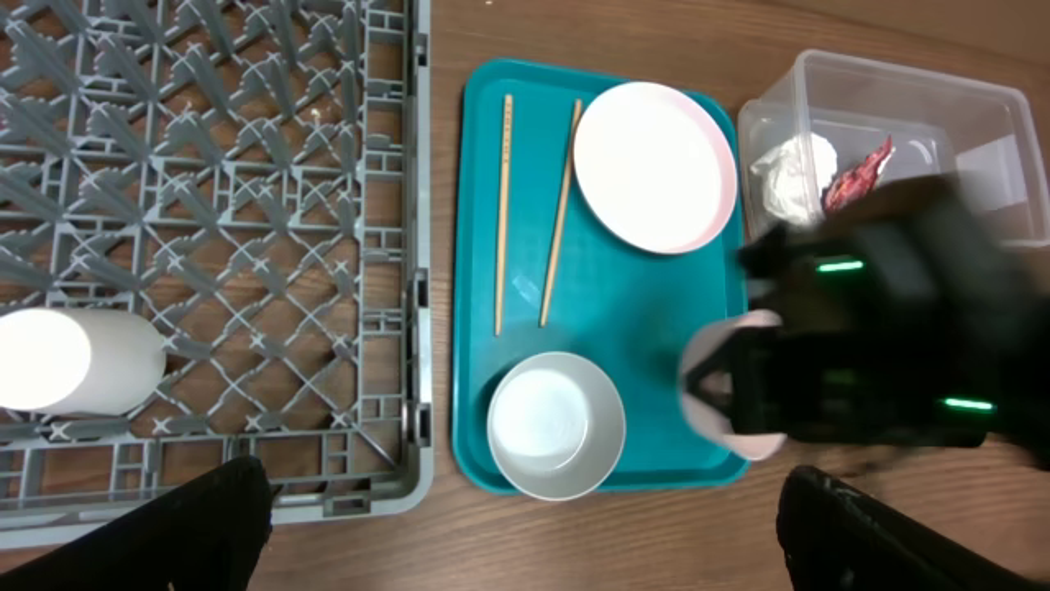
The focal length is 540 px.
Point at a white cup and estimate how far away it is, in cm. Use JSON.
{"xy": [82, 355], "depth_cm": 30.5}
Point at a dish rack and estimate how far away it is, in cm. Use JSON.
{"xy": [217, 120], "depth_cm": 44.9}
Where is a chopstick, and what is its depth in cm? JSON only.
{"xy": [578, 107], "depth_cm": 55.3}
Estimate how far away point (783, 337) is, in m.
0.323
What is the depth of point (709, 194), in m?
0.572
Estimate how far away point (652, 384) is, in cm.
52.0
